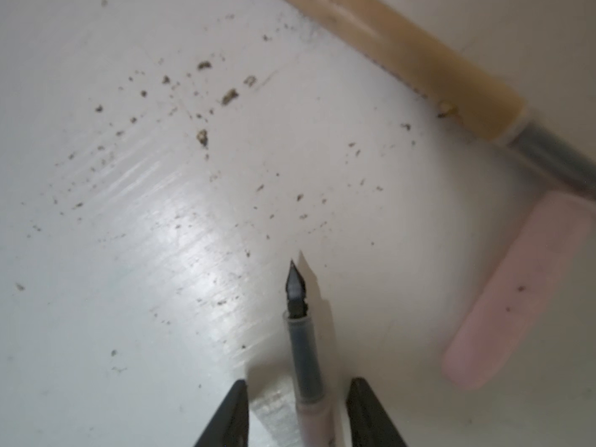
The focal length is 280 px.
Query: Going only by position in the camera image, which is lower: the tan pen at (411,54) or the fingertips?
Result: the fingertips
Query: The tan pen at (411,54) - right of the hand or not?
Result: yes
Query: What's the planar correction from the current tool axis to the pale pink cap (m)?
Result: 0.066 m to the right / 0.035 m up
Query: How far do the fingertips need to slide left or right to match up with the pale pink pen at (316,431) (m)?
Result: 0.007 m to the right
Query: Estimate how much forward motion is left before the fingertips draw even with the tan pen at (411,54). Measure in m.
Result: 0.021 m
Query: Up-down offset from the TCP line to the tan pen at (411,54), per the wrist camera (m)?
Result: 0.093 m up
